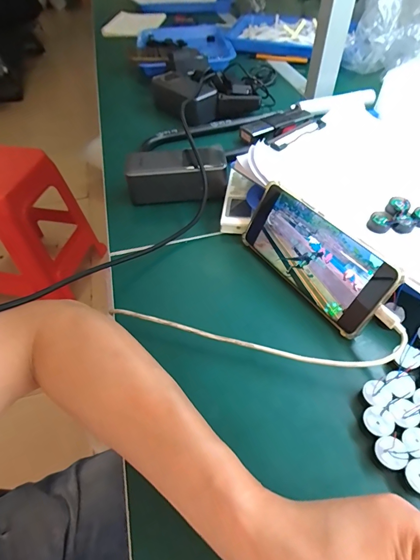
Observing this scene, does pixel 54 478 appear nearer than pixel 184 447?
No

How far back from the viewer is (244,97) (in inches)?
22.84

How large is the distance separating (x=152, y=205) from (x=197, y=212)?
77 millimetres

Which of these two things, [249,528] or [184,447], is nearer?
[249,528]

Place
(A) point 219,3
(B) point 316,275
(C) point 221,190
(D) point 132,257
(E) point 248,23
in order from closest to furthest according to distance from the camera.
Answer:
(B) point 316,275, (D) point 132,257, (C) point 221,190, (E) point 248,23, (A) point 219,3

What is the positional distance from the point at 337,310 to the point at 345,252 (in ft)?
0.181

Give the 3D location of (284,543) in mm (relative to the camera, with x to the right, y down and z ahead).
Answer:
(36, 126, 162)

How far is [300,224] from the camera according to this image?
1.131ft

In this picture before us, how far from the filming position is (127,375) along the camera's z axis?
0.238m

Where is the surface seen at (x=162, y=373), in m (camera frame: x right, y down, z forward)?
(-0.034, 0.068, 0.246)

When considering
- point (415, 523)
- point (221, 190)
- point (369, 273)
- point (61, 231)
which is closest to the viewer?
point (415, 523)

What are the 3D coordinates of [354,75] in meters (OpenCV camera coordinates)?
(0.333, -0.473, 0.782)

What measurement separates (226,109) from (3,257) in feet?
3.950

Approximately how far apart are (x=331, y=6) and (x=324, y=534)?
677mm

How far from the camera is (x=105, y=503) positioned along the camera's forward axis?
0.451m

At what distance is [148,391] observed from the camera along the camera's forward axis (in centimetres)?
23.2

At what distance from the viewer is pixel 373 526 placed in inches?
6.23

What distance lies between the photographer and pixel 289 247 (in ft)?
1.165

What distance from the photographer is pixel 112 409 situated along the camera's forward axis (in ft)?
0.738

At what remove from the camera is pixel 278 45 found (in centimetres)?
78.8

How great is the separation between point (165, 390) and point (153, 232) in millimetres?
239

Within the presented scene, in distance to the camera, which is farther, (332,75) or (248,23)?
(248,23)

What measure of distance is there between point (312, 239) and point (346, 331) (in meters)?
0.094
